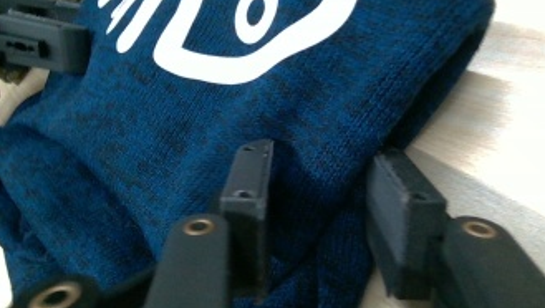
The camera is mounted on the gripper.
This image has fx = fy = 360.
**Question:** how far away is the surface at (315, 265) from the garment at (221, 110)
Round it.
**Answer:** Approx. 0.05 m.

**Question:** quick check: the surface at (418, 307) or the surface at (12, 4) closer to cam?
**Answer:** The surface at (418, 307).

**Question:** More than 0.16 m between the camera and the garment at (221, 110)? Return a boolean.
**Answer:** False

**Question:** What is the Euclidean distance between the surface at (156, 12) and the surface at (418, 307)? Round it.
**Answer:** Approx. 0.15 m.

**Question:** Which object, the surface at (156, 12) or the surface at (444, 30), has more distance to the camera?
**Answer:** The surface at (156, 12).

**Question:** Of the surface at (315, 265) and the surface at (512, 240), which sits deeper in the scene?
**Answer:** The surface at (315, 265).

